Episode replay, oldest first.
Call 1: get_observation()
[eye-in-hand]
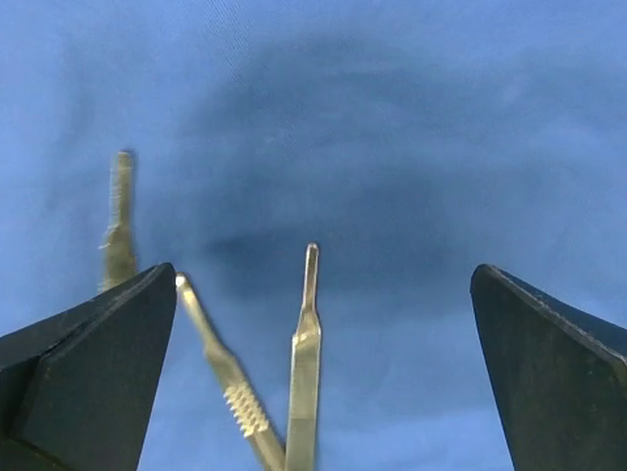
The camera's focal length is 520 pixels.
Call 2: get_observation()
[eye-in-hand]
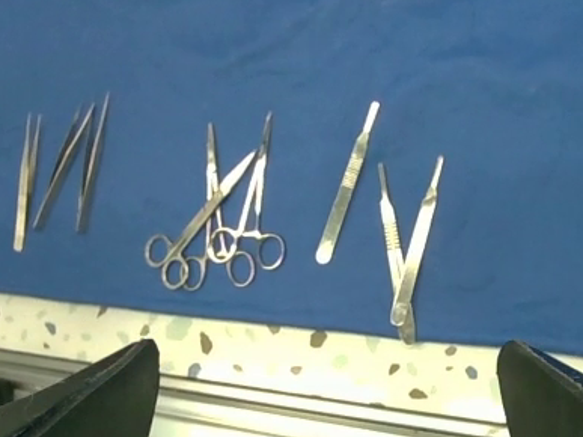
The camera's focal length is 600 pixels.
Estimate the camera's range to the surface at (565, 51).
15.6 inches.

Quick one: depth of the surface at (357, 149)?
17.8 inches.

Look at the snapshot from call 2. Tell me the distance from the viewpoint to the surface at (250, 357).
18.6 inches.

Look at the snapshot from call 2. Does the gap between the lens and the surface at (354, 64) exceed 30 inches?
No.

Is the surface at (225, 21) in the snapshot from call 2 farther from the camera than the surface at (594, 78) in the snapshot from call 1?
Yes.

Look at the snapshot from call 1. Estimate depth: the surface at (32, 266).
6.7 inches.

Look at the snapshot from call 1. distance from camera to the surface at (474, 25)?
5.5 inches.

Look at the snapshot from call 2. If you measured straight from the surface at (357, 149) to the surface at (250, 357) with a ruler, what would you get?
7.3 inches.

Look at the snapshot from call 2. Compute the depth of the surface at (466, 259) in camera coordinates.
16.0 inches.

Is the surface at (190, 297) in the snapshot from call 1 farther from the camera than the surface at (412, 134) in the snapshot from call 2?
No.

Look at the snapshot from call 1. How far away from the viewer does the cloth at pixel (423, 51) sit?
5.6 inches.

